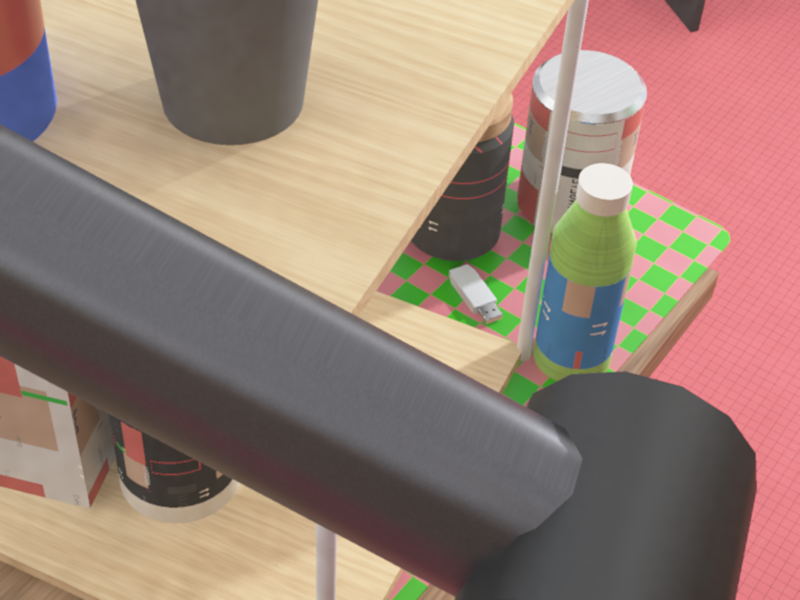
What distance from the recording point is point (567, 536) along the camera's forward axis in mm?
340

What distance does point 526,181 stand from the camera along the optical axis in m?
0.978

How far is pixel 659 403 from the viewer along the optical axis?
0.368 m

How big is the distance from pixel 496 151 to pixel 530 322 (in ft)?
0.360

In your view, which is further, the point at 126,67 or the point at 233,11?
the point at 126,67

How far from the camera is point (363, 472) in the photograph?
34.5 cm

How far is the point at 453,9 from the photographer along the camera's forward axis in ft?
2.251

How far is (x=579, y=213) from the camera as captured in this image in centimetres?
81.9

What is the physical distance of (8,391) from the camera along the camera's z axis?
2.458ft

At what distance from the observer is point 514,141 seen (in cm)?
105.9

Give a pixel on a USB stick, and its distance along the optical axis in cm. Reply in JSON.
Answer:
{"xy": [475, 293], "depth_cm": 94.1}

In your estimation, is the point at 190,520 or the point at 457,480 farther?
the point at 190,520

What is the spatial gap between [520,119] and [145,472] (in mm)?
1420

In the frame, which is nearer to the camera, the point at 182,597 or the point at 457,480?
the point at 457,480

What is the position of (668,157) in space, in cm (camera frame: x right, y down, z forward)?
(38.5, -20.4, 207.0)

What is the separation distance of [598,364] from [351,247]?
354 mm

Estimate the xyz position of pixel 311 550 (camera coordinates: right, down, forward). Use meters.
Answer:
(-0.049, 0.139, 0.799)

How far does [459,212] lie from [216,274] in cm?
58.9
